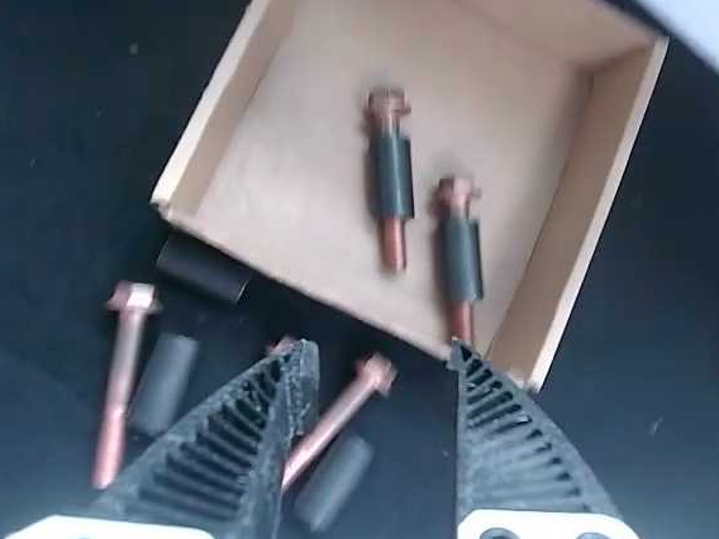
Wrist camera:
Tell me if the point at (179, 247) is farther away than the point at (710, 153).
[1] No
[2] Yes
[1] No
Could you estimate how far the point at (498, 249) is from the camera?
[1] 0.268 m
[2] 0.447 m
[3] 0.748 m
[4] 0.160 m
[1] 0.268 m
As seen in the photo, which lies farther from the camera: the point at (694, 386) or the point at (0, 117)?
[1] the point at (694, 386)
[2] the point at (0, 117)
[1] the point at (694, 386)
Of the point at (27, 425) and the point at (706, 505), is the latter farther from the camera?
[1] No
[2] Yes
[2] Yes
